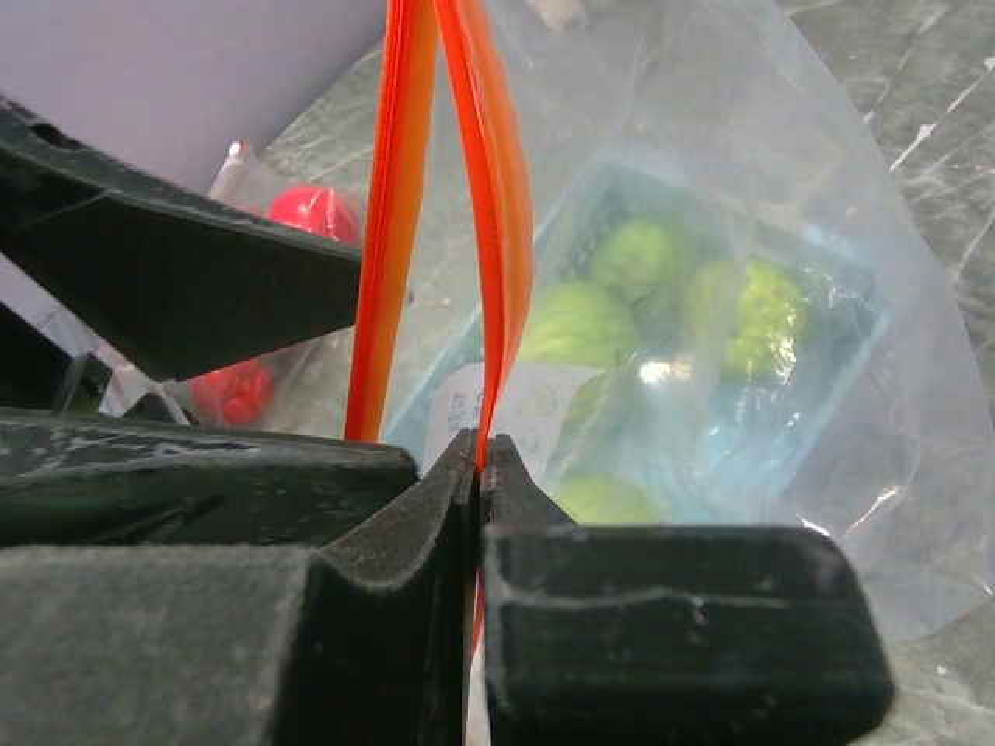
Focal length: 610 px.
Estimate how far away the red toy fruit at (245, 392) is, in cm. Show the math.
Actual size ≈ 5.7 cm
Edge pixels: (200, 407), (271, 385)
Size in the image = √((271 - 200)² + (407 - 385)²) = 74 px
Distance = focal length × actual size / size in the image = 610 × 5.7 / 74 = 47.0 cm
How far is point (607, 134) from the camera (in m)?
0.52
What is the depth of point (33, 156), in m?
0.12
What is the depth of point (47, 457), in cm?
8.8
